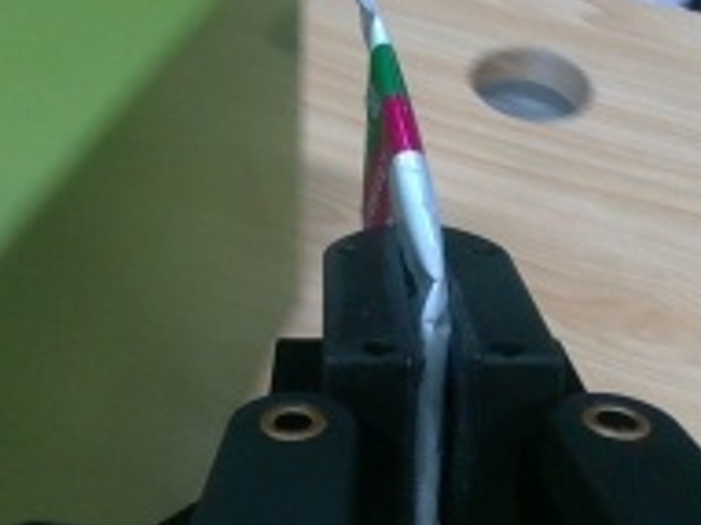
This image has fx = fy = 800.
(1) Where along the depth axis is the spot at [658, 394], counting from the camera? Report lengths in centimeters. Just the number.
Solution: 24
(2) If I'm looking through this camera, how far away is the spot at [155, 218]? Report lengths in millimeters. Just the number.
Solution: 134
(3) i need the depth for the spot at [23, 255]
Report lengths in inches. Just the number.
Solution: 4
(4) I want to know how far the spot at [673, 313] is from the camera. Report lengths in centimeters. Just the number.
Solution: 26
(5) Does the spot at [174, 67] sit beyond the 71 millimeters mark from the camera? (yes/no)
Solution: yes
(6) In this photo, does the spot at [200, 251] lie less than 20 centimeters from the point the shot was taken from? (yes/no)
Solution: yes
